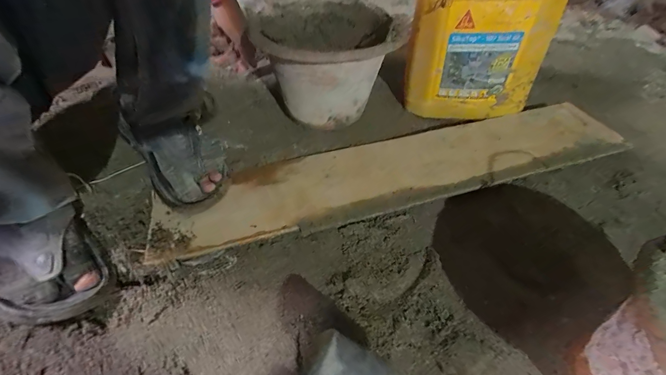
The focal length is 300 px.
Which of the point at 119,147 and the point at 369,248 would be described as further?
the point at 119,147

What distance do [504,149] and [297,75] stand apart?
1.241 feet

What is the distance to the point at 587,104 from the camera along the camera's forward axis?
781 millimetres

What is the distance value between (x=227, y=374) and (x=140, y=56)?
394 mm

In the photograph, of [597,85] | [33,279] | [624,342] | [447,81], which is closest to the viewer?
[624,342]

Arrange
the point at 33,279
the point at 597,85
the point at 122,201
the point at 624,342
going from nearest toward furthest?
the point at 624,342
the point at 33,279
the point at 122,201
the point at 597,85

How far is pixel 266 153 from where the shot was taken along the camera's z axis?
54.7cm

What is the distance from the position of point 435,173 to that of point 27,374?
559 millimetres

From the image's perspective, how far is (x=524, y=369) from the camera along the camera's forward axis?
34.8cm

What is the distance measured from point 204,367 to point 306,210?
22.6 centimetres

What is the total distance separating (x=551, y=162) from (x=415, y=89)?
0.890 feet

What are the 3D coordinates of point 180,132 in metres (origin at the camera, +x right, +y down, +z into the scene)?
(-0.241, -0.086, 0.480)

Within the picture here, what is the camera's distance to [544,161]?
1.684 feet

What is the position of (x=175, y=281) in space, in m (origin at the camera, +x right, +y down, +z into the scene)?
(-0.198, 0.118, 0.384)

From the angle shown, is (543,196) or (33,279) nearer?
(33,279)

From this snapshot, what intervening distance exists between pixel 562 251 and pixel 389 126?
0.384 metres

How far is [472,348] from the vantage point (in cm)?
36.1

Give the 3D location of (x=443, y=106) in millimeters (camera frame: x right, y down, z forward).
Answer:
(223, -163, 615)

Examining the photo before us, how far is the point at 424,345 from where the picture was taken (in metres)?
0.365

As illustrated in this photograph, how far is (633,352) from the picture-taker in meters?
0.261

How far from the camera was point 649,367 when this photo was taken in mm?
243

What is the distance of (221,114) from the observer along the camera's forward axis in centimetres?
60.2

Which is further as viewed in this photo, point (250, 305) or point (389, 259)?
point (389, 259)
